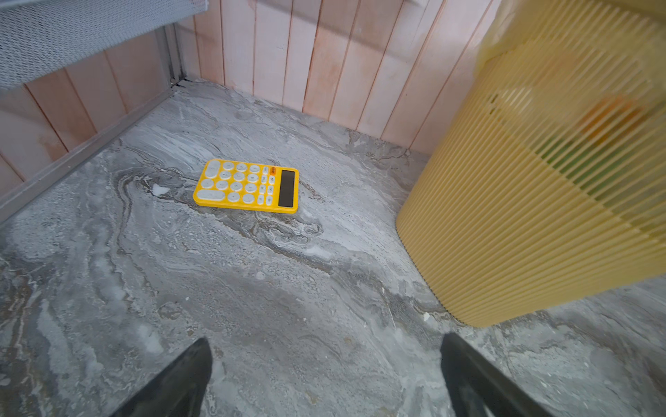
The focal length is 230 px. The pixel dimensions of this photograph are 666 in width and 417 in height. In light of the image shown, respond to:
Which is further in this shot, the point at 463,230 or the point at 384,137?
the point at 384,137

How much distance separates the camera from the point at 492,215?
226mm

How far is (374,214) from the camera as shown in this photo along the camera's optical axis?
38.1 cm

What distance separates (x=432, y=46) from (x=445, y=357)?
0.511 m

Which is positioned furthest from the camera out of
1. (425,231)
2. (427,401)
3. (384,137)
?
(384,137)

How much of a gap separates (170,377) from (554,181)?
25.8 centimetres

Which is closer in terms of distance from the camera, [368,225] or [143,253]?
[143,253]

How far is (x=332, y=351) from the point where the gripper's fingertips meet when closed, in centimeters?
17.4

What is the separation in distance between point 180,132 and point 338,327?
0.374 meters

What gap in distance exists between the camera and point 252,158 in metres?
0.391

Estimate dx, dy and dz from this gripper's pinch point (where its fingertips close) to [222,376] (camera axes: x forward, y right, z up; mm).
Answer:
(116, -95, -88)

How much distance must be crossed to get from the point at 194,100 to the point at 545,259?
0.560 meters

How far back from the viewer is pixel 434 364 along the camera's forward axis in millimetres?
264

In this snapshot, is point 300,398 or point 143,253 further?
point 143,253

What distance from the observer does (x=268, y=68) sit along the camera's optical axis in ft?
1.641

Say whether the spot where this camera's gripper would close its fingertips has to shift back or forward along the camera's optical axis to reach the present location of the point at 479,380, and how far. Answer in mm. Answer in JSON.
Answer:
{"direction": "back", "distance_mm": 23}

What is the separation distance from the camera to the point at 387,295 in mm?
301

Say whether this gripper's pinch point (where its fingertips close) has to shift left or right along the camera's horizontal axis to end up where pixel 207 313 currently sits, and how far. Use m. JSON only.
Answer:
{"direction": "left", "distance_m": 0.123}

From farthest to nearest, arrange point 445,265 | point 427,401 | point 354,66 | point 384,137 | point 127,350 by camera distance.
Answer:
point 384,137 > point 354,66 > point 445,265 > point 427,401 > point 127,350

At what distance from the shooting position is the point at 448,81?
18.57 inches

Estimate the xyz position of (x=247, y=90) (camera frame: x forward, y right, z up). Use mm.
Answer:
(537, -184, 263)

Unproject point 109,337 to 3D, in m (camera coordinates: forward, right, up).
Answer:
(0.208, -0.195, -0.104)

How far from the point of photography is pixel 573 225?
17.7 centimetres

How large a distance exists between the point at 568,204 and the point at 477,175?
71 millimetres

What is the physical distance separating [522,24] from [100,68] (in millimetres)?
554

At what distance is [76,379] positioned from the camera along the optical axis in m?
0.187

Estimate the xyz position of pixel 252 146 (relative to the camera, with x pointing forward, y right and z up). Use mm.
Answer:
(408, -131, 109)
